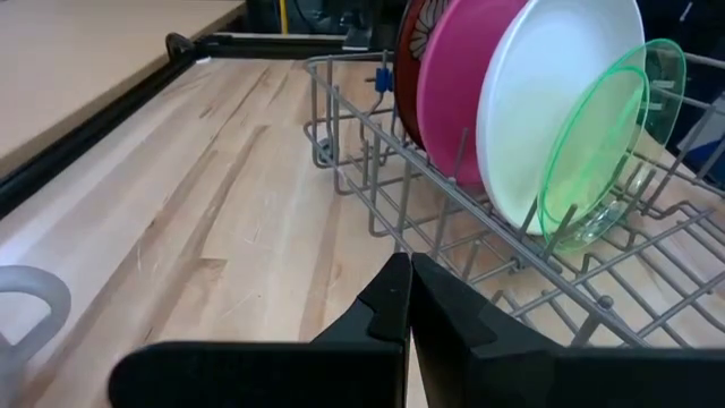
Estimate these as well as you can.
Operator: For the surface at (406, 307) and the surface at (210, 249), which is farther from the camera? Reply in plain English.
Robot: Comparing how far the surface at (406, 307) and the surface at (210, 249) are from the camera, the farther is the surface at (210, 249).
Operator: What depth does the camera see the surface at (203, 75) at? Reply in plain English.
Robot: The surface at (203, 75) sits 668 millimetres from the camera.
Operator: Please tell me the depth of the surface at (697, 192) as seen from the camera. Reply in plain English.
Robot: As far as I can tell, the surface at (697, 192) is 402 millimetres from the camera.
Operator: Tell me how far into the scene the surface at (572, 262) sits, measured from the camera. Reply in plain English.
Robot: In camera coordinates, the surface at (572, 262) has a depth of 317 millimetres.
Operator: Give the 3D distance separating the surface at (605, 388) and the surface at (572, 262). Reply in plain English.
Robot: From the surface at (605, 388) to the surface at (572, 262) it is 326 millimetres.
